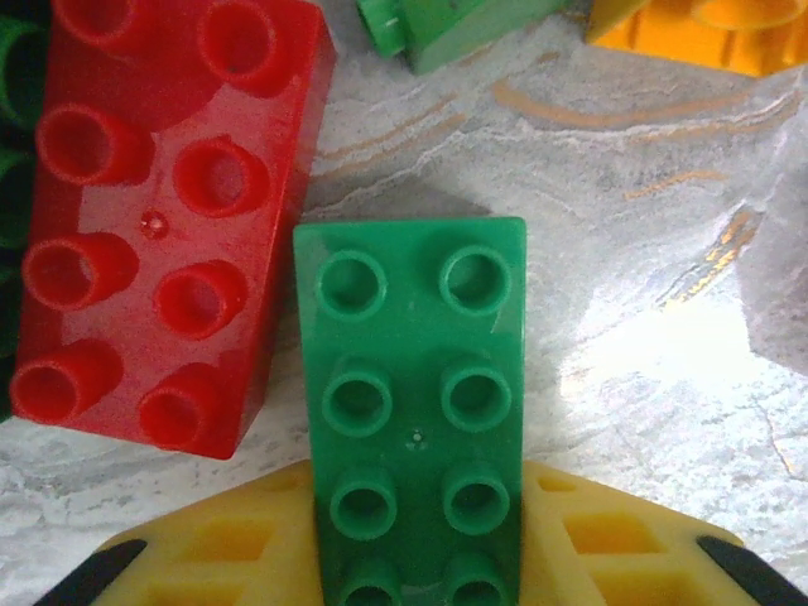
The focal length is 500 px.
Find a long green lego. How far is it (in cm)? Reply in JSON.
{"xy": [410, 303], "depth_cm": 6.9}
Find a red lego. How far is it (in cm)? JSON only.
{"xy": [178, 129], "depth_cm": 6.3}
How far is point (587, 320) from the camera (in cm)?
9.0
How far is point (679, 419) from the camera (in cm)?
9.5
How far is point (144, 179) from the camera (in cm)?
6.4
